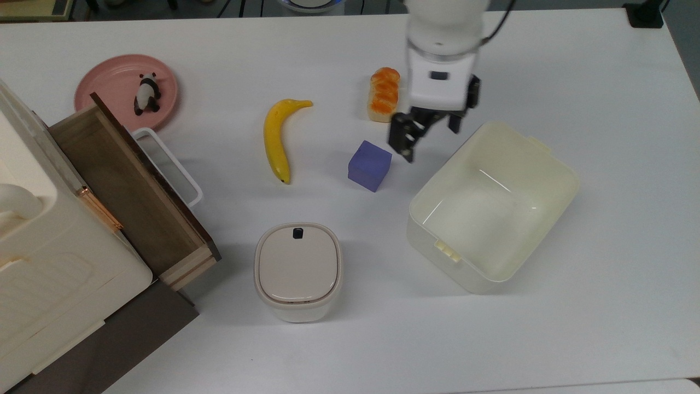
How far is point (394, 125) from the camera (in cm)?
66.2
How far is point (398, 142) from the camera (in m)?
0.671
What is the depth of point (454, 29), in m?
0.521
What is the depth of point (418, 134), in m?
0.681
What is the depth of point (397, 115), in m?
0.654
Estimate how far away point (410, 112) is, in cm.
65.8
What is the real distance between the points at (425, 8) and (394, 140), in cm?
22.0
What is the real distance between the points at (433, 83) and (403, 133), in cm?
12.2
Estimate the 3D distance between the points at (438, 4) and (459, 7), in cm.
2.2
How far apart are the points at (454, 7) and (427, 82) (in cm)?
8.7
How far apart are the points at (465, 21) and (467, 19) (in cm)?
0.3
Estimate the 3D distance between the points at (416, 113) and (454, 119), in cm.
11.2
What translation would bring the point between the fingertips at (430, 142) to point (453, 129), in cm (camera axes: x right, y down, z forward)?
3.7, -2.1, 0.7
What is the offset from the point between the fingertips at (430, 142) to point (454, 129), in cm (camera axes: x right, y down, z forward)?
3.9, -2.0, 0.6
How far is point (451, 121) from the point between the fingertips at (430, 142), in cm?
4.6
